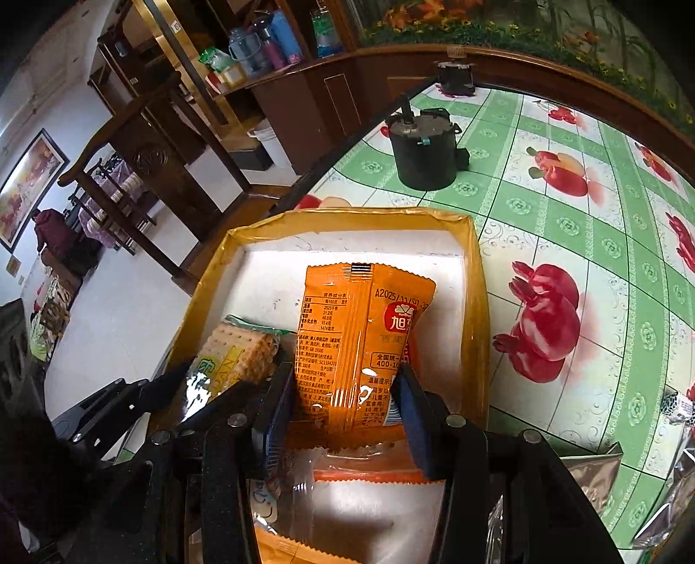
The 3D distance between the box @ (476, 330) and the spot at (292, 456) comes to 11.6 centimeters.
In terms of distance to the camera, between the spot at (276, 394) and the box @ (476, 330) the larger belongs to the box @ (476, 330).
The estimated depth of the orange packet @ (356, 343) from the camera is 10.8 centimeters.
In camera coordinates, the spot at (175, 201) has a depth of 61.9 centimeters.
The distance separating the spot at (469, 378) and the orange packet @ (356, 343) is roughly 6.1 centimeters.
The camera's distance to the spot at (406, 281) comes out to 12.1 centimeters.
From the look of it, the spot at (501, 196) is 19.1 centimeters from the camera.
